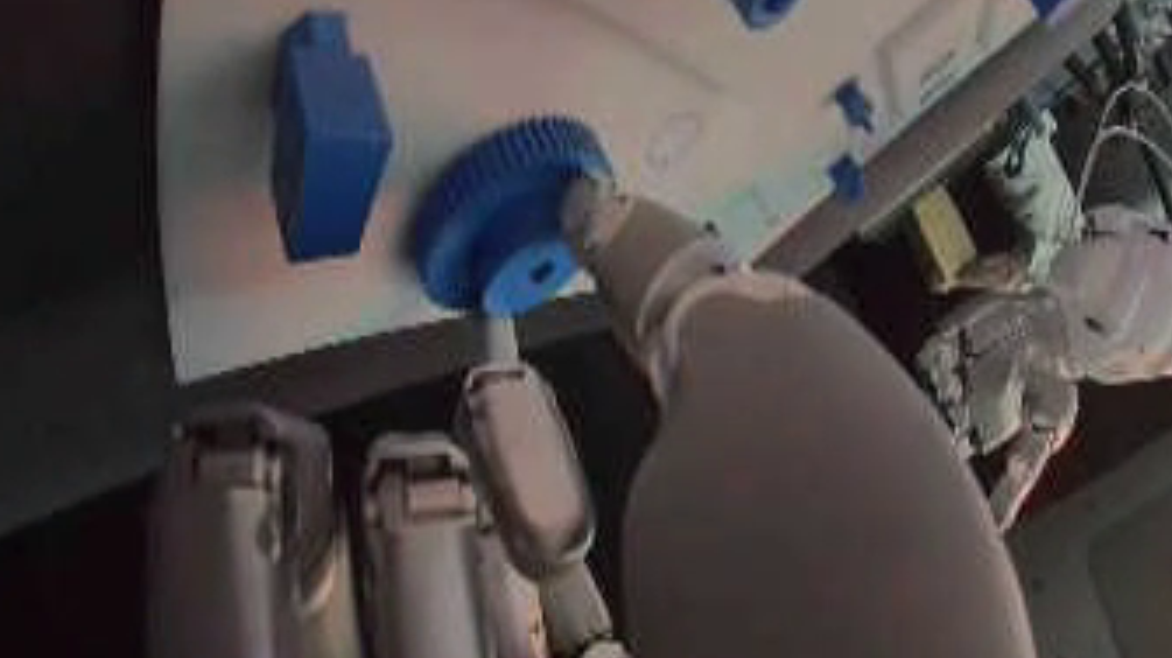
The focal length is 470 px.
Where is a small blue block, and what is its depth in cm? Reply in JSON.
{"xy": [330, 134], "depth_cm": 4.8}
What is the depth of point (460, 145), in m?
0.10
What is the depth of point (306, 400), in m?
0.16
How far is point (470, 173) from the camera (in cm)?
10.1
